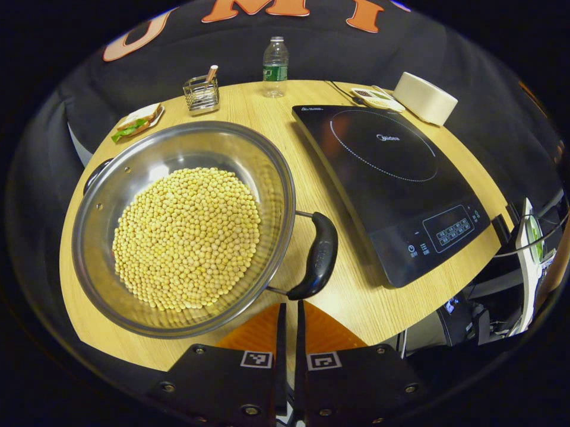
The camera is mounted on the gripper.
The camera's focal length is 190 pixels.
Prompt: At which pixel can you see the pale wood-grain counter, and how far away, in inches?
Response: (344,296), 6.7 inches

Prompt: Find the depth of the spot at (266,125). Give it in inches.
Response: ~12.5 inches.

